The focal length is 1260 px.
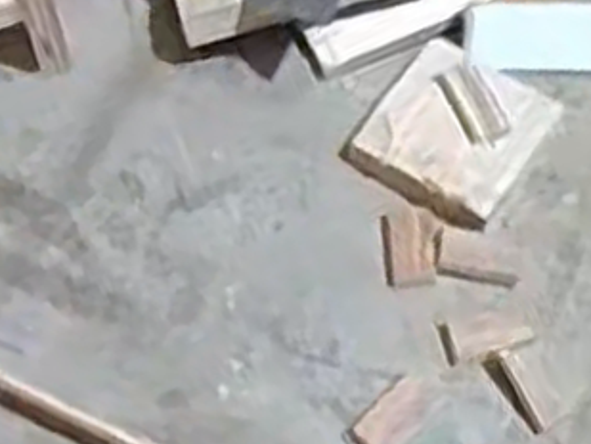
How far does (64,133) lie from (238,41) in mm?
94

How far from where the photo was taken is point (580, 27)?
24.15 inches

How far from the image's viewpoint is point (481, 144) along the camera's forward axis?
575mm

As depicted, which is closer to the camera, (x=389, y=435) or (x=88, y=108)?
(x=389, y=435)

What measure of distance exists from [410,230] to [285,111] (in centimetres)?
8.7

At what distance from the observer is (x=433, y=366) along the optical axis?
54.0 cm

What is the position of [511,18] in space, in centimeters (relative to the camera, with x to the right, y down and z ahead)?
(10.5, -9.9, 61.1)

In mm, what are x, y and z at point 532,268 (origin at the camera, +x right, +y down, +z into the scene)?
(107, 21, 568)

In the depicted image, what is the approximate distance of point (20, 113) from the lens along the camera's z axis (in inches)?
23.60

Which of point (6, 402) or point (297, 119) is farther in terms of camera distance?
point (297, 119)

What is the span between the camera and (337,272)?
559 mm

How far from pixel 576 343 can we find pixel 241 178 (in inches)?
6.60

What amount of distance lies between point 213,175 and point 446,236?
4.37 inches

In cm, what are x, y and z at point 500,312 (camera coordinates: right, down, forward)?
(9.0, 4.0, 55.3)

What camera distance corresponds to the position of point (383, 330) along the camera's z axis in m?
0.55

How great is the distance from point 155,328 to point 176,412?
0.04m

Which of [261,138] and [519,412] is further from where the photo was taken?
[261,138]

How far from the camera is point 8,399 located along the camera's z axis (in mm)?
522

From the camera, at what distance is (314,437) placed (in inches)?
20.69

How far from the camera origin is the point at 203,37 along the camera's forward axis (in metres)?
0.59

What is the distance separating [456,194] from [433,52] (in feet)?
0.26
